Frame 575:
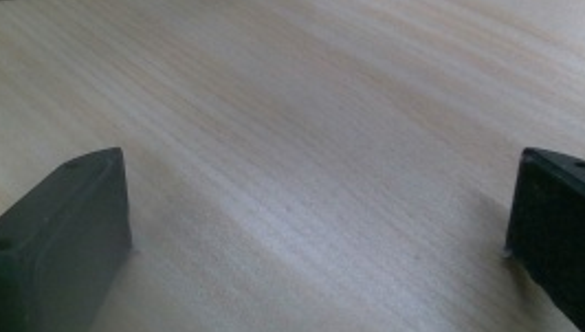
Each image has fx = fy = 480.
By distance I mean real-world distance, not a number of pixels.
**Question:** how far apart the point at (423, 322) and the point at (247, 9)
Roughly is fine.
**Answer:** about 0.10 m

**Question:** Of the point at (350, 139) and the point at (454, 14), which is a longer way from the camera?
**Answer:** the point at (454, 14)

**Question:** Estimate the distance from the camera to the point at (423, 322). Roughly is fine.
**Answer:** about 0.10 m

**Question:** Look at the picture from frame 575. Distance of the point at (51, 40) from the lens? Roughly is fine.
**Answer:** about 0.13 m

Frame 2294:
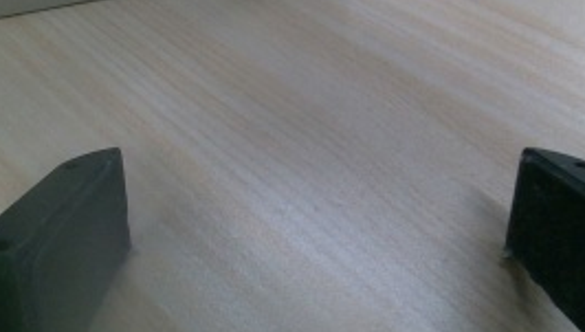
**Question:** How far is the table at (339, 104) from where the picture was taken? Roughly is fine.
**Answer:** about 0.13 m

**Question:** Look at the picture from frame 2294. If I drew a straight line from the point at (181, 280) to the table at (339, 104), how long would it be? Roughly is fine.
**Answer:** about 0.06 m

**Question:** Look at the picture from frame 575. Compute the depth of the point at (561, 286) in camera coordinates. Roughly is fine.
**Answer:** about 0.08 m

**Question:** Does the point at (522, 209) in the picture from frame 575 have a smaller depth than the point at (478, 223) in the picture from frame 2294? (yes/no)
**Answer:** yes

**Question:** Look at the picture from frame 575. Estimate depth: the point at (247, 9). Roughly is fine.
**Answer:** about 0.14 m

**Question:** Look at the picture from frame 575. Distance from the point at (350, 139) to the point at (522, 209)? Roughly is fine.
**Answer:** about 0.05 m

